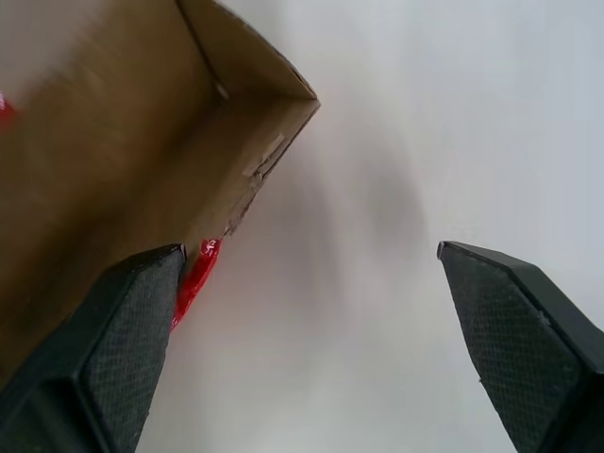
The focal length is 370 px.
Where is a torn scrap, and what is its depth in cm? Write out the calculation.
Location: (198, 274)
Edges: (172, 324), (216, 239)
Apparent size = √((216 − 172)² + (324 − 239)²) = 96 px
Actual size ≈ 2.5 cm
Depth = focal length × actual size ÷ apparent size = 370 × 2.5 ÷ 96 = 9.6 cm
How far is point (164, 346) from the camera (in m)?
0.09
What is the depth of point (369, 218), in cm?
13.7
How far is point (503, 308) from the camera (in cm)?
7.2
